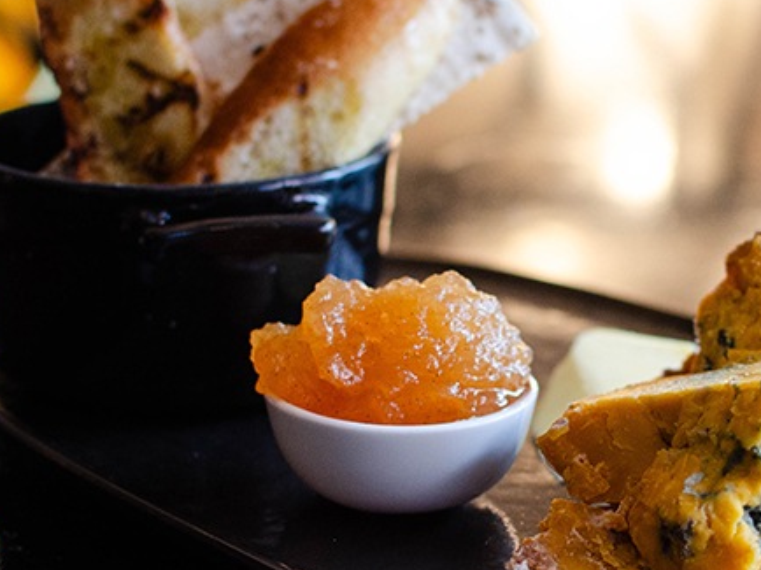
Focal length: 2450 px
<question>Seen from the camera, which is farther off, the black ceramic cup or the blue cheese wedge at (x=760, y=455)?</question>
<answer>black ceramic cup</answer>
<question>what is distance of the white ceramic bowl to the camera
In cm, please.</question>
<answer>54.4</answer>
